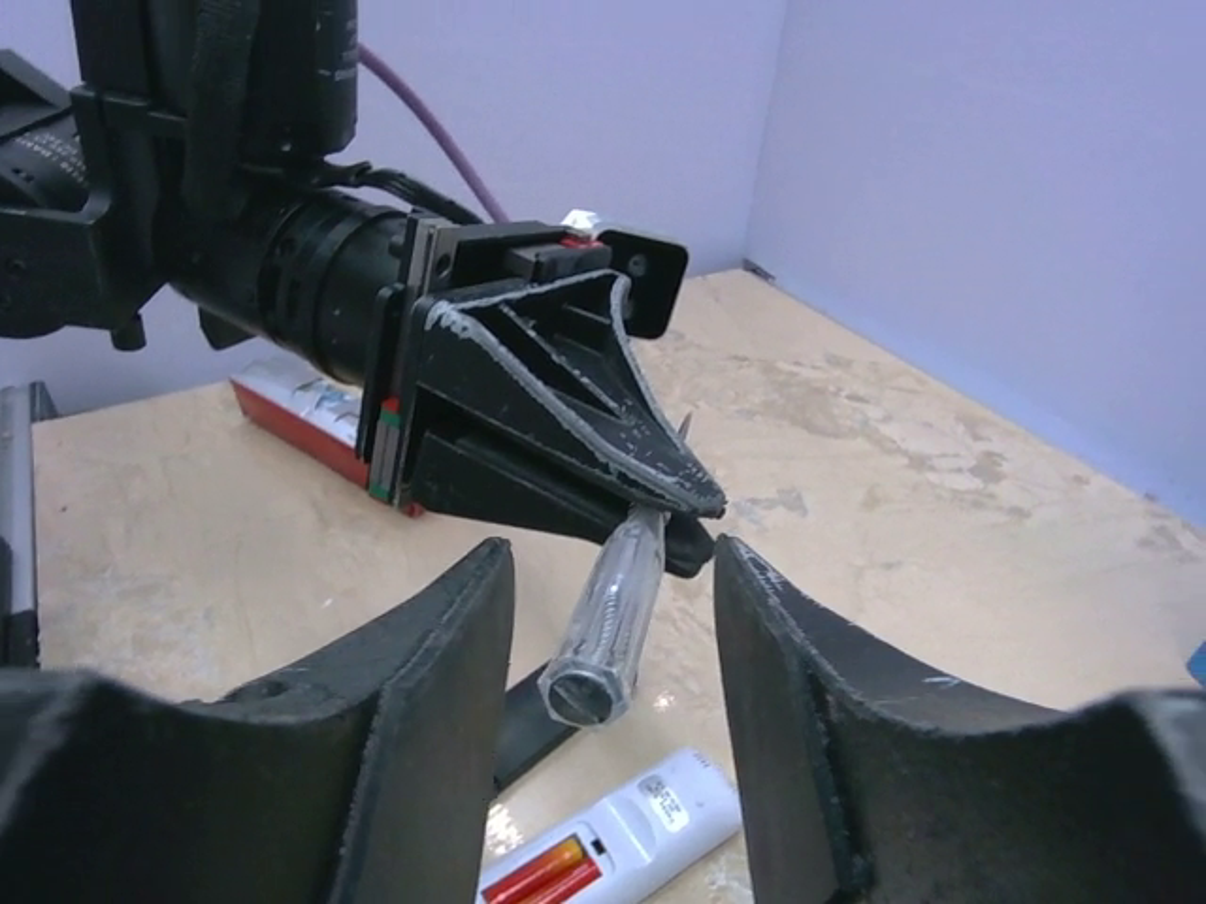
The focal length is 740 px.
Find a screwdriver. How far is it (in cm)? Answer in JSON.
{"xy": [588, 682], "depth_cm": 11.5}
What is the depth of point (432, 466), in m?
0.19
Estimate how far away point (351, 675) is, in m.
0.08
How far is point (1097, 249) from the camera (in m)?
0.57
